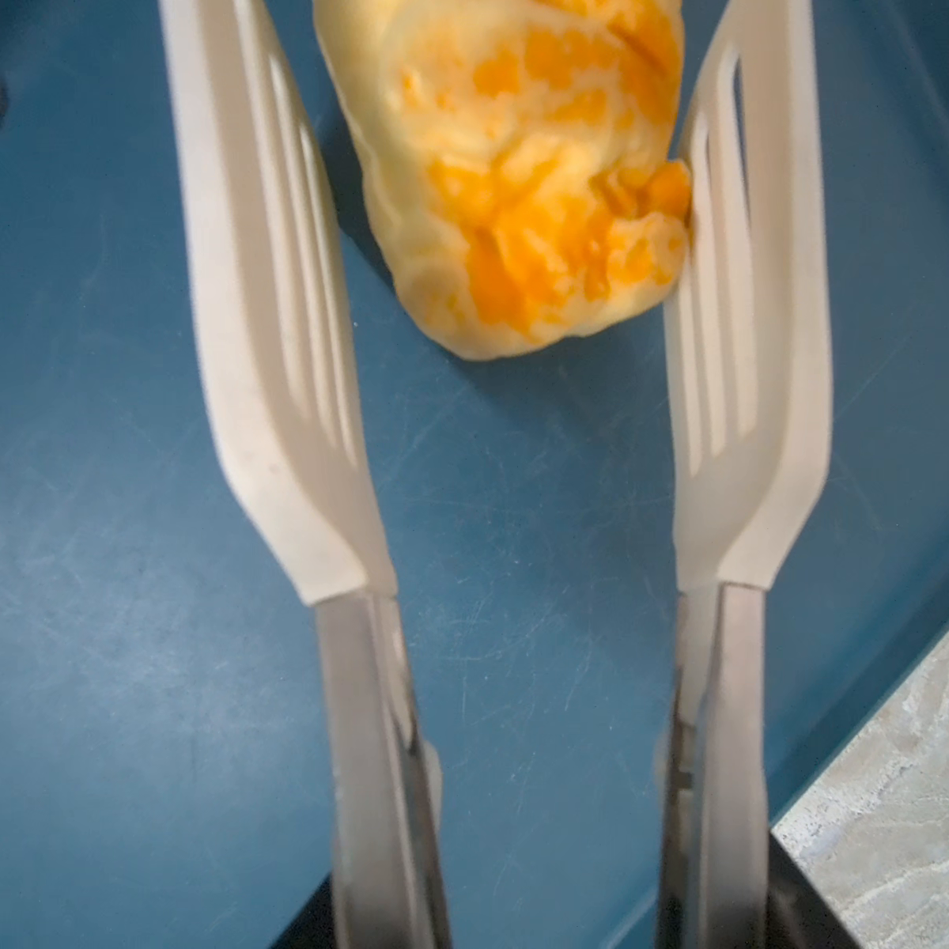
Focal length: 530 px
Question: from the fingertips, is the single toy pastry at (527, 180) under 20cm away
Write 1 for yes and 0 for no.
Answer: 1

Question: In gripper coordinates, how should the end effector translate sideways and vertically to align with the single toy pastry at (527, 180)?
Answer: 0.3cm left, 9.3cm up

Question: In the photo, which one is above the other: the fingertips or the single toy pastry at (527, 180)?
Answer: the single toy pastry at (527, 180)

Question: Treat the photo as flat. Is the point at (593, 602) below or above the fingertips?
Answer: above

